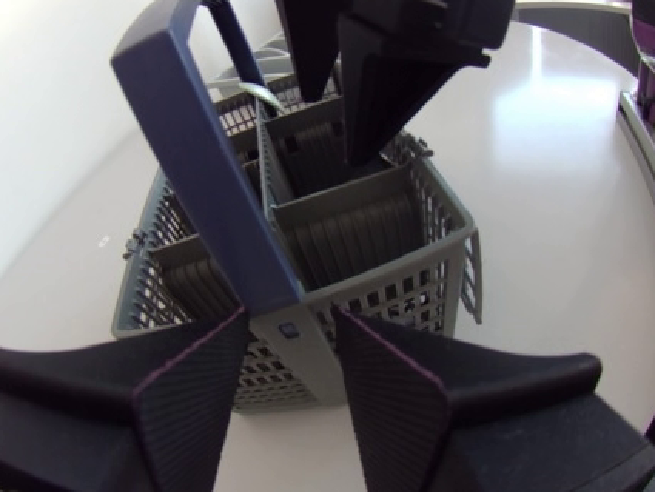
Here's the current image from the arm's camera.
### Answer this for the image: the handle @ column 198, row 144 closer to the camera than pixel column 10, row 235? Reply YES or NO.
YES

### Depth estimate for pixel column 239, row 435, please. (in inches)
7.8

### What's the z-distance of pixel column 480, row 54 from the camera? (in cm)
10.2

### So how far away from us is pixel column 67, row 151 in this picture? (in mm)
540

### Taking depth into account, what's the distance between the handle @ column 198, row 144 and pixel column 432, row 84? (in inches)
3.5

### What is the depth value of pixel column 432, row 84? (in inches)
4.7

